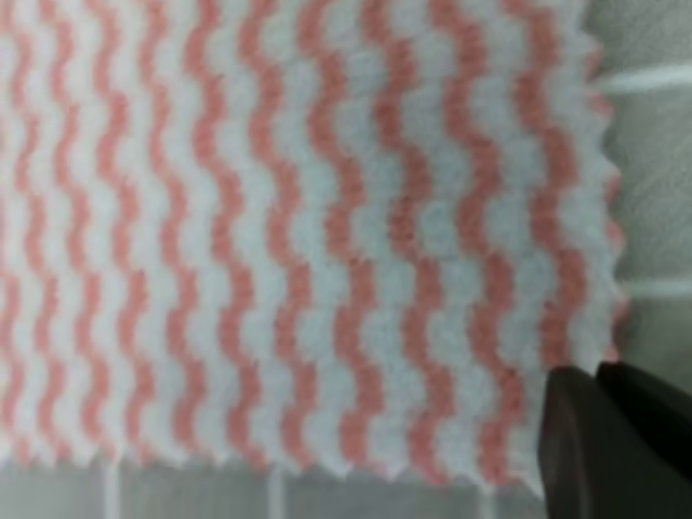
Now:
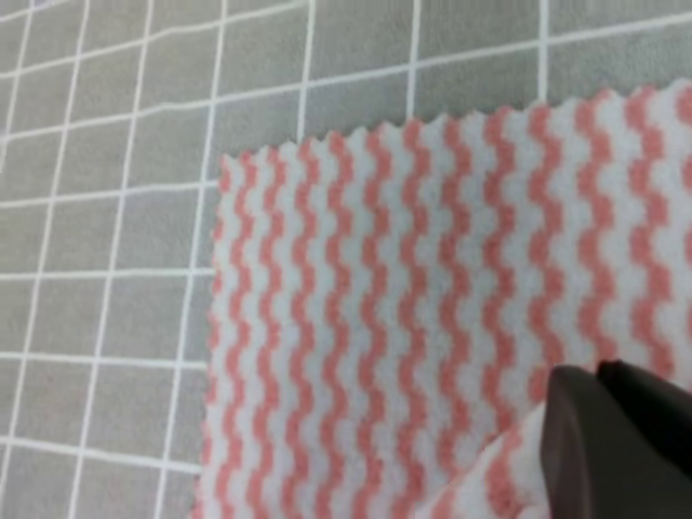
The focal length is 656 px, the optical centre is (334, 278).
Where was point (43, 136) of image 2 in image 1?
out of view
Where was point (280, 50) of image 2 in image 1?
out of view
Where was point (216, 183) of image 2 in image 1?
out of view
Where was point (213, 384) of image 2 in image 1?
out of view
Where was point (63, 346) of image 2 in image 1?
out of view
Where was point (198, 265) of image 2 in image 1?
out of view
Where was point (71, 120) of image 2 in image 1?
out of view
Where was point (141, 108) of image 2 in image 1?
out of view
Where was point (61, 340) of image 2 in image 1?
out of view
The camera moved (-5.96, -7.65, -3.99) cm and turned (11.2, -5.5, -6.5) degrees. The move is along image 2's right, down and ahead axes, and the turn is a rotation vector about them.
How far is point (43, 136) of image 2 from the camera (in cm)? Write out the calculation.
Match in image 1: out of view, so can't triangulate
Estimated depth ≈ 34.9 cm
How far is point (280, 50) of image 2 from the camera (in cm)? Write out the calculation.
Match in image 1: out of view, so can't triangulate
Estimated depth ≈ 28.2 cm
